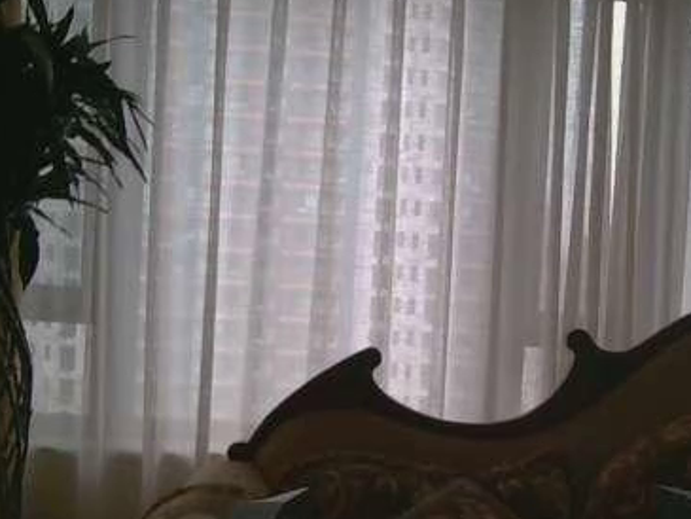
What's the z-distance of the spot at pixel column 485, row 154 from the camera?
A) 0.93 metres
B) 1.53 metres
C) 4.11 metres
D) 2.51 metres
D
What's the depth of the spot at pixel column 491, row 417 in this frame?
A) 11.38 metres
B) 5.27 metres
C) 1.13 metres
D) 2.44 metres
D
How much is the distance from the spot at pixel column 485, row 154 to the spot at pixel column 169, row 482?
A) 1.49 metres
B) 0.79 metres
A
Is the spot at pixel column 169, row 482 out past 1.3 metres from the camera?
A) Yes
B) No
A
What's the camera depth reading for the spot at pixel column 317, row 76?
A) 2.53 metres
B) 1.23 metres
A
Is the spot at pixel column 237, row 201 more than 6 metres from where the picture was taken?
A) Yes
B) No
B
